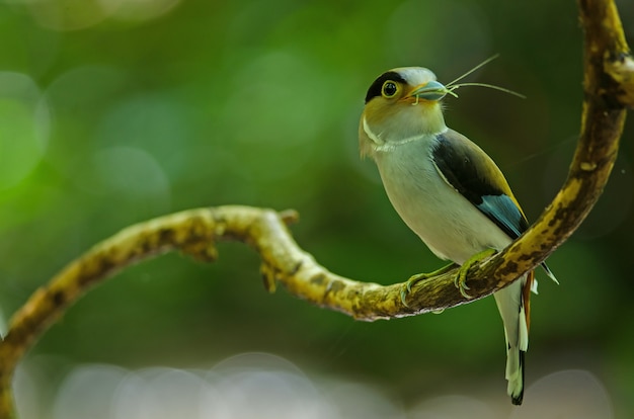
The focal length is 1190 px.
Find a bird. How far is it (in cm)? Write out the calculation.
Location: (447, 191)
Opposite edges: (383, 73), (523, 395)
Apparent span = sqrt((523 - 383)^2 + (395 - 73)^2) = 351 px
Physical span: about 15.7 cm
Distance from the camera = focal length * physical span / apparent span = 1190 * 15.7 / 351 = 53.2 cm
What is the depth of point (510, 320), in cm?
53.7
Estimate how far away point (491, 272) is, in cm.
50.3
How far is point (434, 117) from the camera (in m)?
0.526
